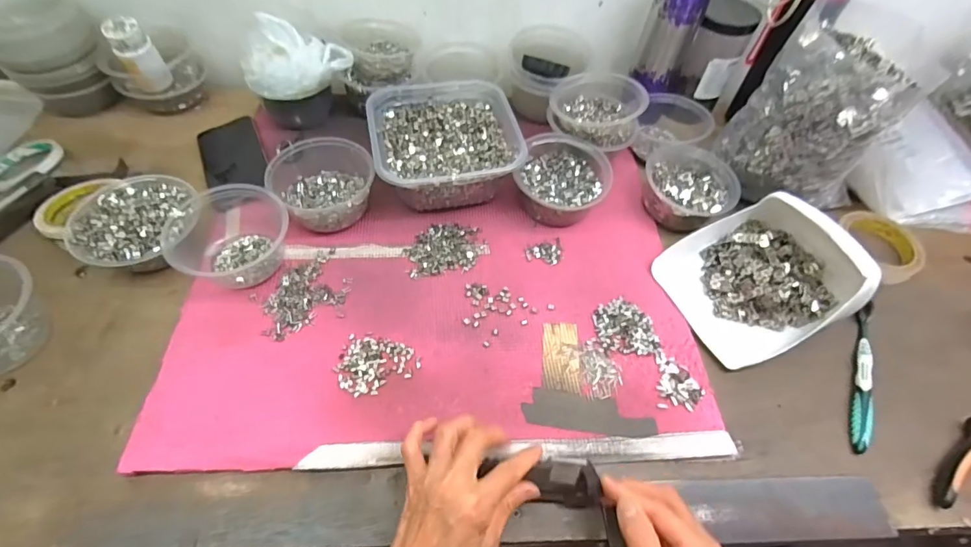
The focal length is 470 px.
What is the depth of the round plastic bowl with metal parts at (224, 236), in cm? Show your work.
Edges: (161, 234), (286, 234)
Physical size across the view ≈ 13.5 cm
Apparent size = 286 − 161 = 125 px
Depth = focal length × physical size / apparent size = 470 × 13.5 / 125 = 50.8 cm
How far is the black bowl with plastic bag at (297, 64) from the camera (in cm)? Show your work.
Edges: (241, 59), (332, 101)
Physical size across the view ≈ 13.2 cm
Apparent size = √((332 − 241)² + (101 − 59)²) = 100 px
Depth = focal length × physical size / apparent size = 470 × 13.2 / 100 = 62.0 cm
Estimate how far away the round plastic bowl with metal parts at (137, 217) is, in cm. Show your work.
Edges: (66, 248), (196, 191)
Physical size across the view ≈ 15.4 cm
Apparent size = √((196 − 66)² + (248 − 191)²) = 142 px
Depth = focal length × physical size / apparent size = 470 × 15.4 / 142 = 51.0 cm
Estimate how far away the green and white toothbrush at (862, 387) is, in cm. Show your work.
Edges: (862, 308), (861, 454)
Physical size across the view ≈ 15.1 cm
Apparent size = √((862 − 861)² + (454 − 308)²) = 146 px
Depth = focal length × physical size / apparent size = 470 × 15.1 / 146 = 48.6 cm
